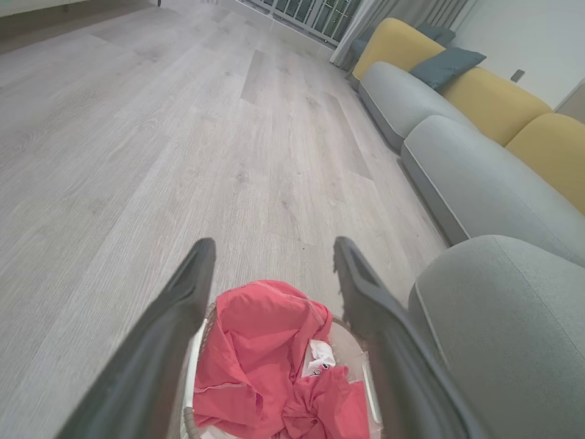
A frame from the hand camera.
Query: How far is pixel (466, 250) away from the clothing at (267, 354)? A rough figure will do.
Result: 520 millimetres.
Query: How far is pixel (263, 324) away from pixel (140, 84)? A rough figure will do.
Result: 1143 millimetres.
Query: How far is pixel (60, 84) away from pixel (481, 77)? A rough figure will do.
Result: 2733 millimetres.
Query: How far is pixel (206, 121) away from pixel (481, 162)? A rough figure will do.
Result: 1204 millimetres.
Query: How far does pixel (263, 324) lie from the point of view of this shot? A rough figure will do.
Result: 513 millimetres.
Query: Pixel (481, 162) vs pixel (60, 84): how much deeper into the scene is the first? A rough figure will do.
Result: 382 millimetres.
